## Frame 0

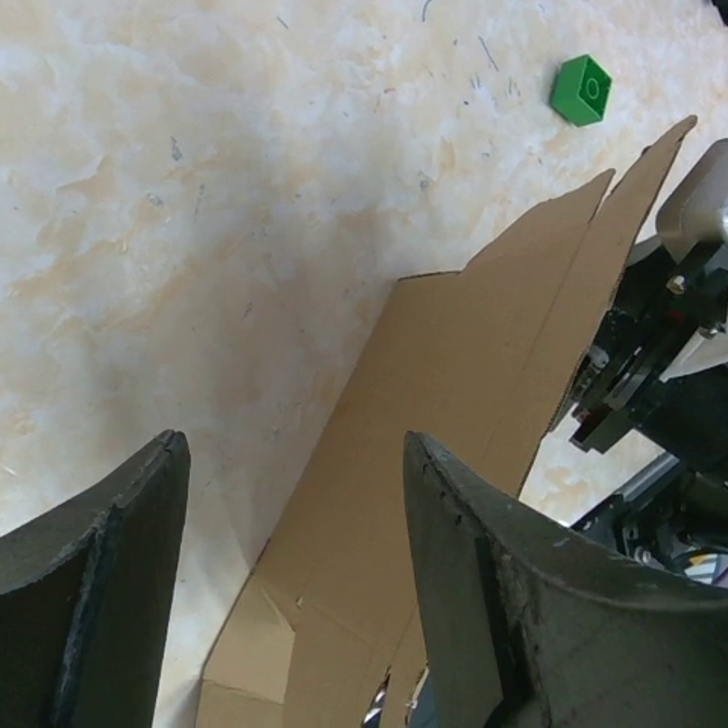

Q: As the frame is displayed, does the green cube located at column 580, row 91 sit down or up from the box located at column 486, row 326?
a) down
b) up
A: b
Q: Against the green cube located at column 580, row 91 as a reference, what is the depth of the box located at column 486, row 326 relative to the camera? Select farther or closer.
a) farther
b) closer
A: b
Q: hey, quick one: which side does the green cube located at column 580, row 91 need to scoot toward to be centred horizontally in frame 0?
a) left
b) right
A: a
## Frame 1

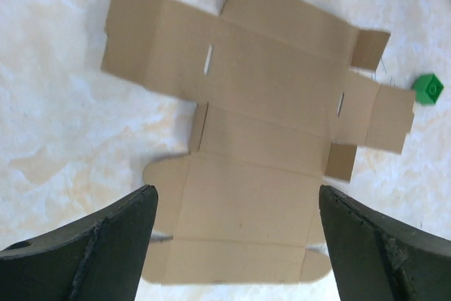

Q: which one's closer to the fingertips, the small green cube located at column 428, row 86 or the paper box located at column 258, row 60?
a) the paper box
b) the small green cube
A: a
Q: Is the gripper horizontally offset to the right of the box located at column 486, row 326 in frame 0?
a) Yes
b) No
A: b
